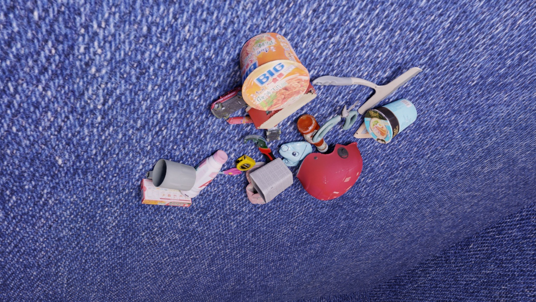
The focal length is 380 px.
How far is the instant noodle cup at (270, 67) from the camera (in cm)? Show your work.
Edge pixels: (274, 33), (274, 110)
True size across the view ≈ 17.2 cm
Apparent size = 110 - 33 = 77 px
Distance from the camera = focal length · true size / apparent size = 380 · 17.2 / 77 = 84.9 cm
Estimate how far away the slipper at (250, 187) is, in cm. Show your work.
Edge pixels: (256, 162), (256, 204)
True size across the view ≈ 14.6 cm
Apparent size = 204 - 162 = 42 px
Distance from the camera = focal length · true size / apparent size = 380 · 14.6 / 42 = 132.1 cm
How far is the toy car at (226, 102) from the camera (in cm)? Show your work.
Edge pixels: (211, 112), (241, 92)
True size across the view ≈ 9.0 cm
Apparent size = √((241 - 211)² + (112 - 92)²) = 36 px
Distance from the camera = focal length · true size / apparent size = 380 · 9.0 / 36 = 95.0 cm
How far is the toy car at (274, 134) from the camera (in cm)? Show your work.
Edge pixels: (277, 125), (277, 140)
True size across the view ≈ 4.4 cm
Apparent size = 140 - 125 = 15 px
Distance from the camera = focal length · true size / apparent size = 380 · 4.4 / 15 = 111.5 cm
